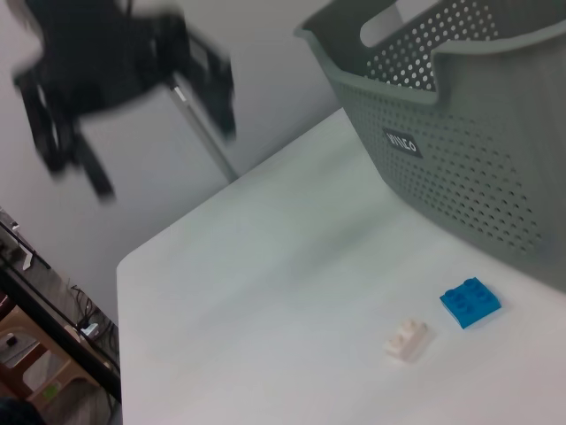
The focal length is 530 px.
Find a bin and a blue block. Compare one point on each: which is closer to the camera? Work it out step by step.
Bin: pixel (460, 134), depth ~ 32.3 cm
Blue block: pixel (469, 302), depth ~ 38.5 cm
Compare the depths: 32.3 < 38.5
Closer: bin
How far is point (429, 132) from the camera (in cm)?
35.7
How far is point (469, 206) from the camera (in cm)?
38.0
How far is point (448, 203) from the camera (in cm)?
41.0
